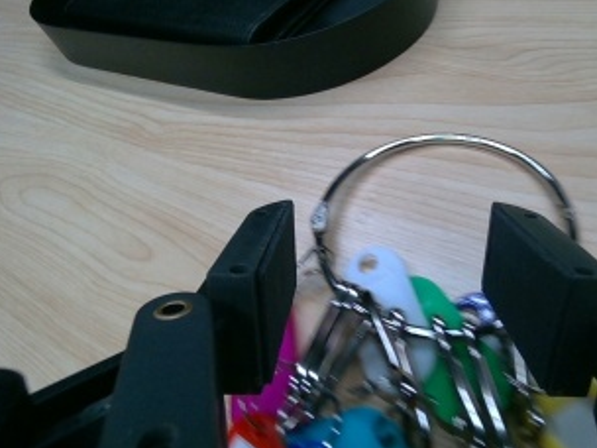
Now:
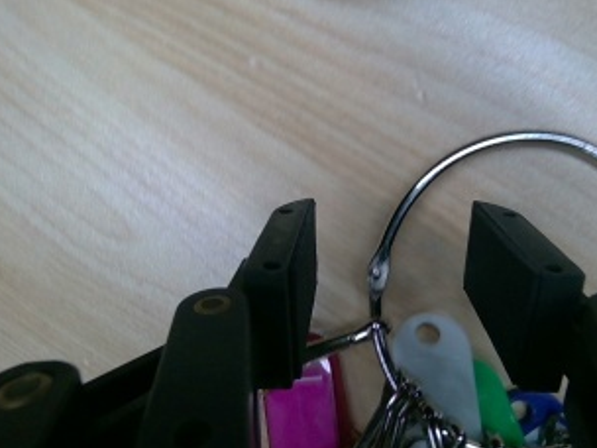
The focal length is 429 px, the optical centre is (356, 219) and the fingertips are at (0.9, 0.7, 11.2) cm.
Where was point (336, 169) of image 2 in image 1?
[297, 189]
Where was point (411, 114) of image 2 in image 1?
[345, 153]
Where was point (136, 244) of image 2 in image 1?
[153, 261]
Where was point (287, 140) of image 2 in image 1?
[265, 182]
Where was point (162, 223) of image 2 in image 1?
[176, 244]
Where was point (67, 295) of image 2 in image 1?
[92, 306]
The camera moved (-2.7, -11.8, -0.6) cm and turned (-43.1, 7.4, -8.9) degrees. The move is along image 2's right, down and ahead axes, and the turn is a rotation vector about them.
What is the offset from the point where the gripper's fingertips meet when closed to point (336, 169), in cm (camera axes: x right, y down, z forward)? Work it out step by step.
In image 1: (297, 189)
Lens distortion: small
Corrected for the turn = (297, 189) rotated by (43.1, -7.4, 8.9) degrees = (236, -275)
Parallax in y = -275 − 169 = -444 px
Pixels from centre = -275 − 219 = -494 px
Depth = (focal length × move down − pixels from centre × move ahead) ÷ parallax = (429 × (-11.8) − (-494) × (-0.6)) ÷ (-444) = (-5062.2 − 296.4) ÷ (-444) = -5358.6 ÷ (-444) = 12.1 cm
Right of the camera = (x − centre x) × depth ÷ focal length = (336 − 356) × 12.1 ÷ 429 = -0.6 cm
Down from the camera = (y − centre y) × depth ÷ focal length = (169 − 219) × 12.1 ÷ 429 = -1.4 cm
From the fingertips = (right, down, depth) − fingertips = (-0.6, -1.4, 12.1) − (0.9, 0.7, 11.2) = (-1.5, -2.1, 0.9) cm
Between the fingers? maybe
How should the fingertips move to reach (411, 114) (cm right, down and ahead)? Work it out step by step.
In image 1: (345, 153)
Lens distortion: small
Corrected for the turn = (345, 153) rotated by (43.1, -7.4, 8.9) degrees = (316, -339)
Parallax in y = -339 − 114 = -453 px
Pixels from centre = -339 − 219 = -558 px
Depth = (focal length × move down − pixels from centre × move ahead) ÷ parallax = (429 × (-11.8) − (-558) × (-0.6)) ÷ (-453) = (-5062.2 − 334.8) ÷ (-453) = -5397 ÷ (-453) = 11.9 cm
Right of the camera = (x − centre x) × depth ÷ focal length = (411 − 356) × 11.9 ÷ 429 = 1.5 cm
Down from the camera = (y − centre y) × depth ÷ focal length = (114 − 219) × 11.9 ÷ 429 = -2.9 cm
From the fingertips = (right, down, depth) − fingertips = (1.5, -2.9, 11.9) − (0.9, 0.7, 11.2) = (0.6, -3.6, 0.7) cm
Between the fingers? no
